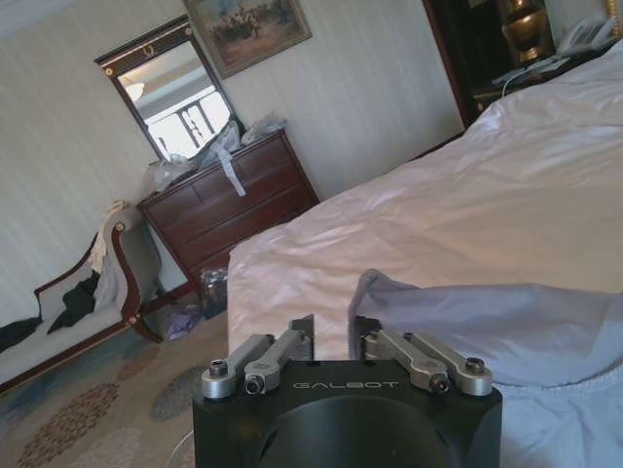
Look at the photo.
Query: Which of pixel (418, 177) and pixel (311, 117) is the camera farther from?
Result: pixel (311, 117)
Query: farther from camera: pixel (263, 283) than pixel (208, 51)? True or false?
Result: False
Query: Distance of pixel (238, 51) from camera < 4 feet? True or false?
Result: False
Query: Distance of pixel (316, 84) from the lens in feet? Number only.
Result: 10.5
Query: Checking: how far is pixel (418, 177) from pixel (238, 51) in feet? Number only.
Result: 7.8
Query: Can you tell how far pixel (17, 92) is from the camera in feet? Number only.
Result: 9.2
